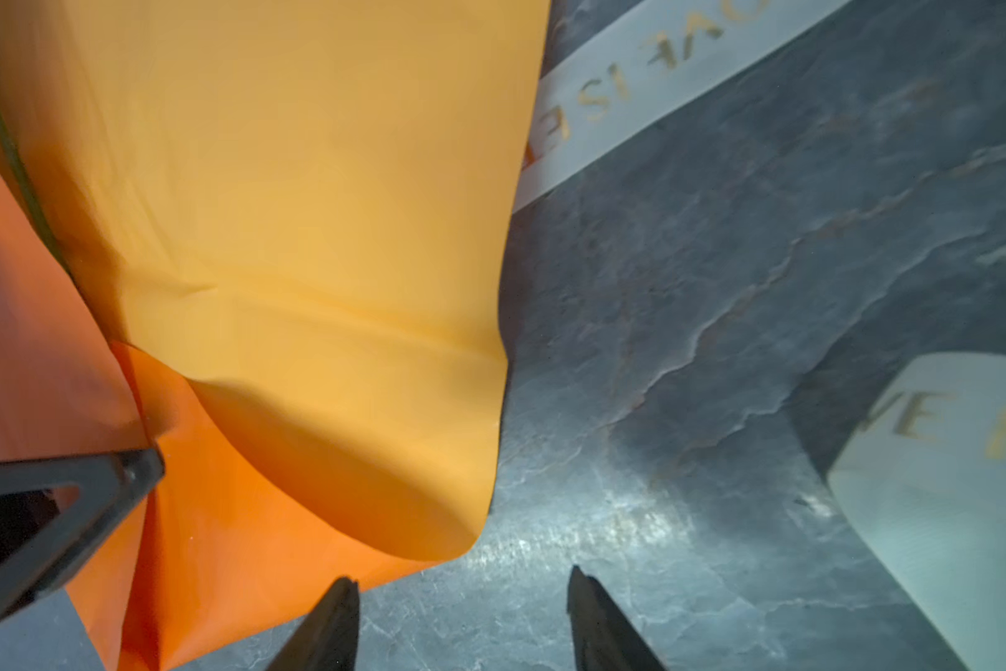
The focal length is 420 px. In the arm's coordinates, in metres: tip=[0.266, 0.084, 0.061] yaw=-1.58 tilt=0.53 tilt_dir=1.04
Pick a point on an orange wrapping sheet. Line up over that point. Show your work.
Orange wrapping sheet: at (272, 157)
Where the gripper would land: (527, 495)
Offset right in the image: about -0.094 m
Offset up in the image: about 0.105 m
Image right, in the arm's axes = (cos(yaw), sin(yaw)) = (cos(-1.58), sin(-1.58)) = (-0.009, -1.000)
Image up, in the arm's axes = (-sin(yaw), cos(yaw)) = (1.000, -0.009)
Move = offset right * image right + offset up * image up = -0.094 * (-0.009, -1.000) + 0.105 * (1.000, -0.009) = (0.106, 0.093) m
Target = tip + move = (0.266, 0.084) + (0.106, 0.093) = (0.372, 0.177) m
Length of the move = sqrt(0.106^2 + 0.093^2) = 0.141 m
Lined up to begin with (within 0.02 m)? 0.141 >= 0.02, so no
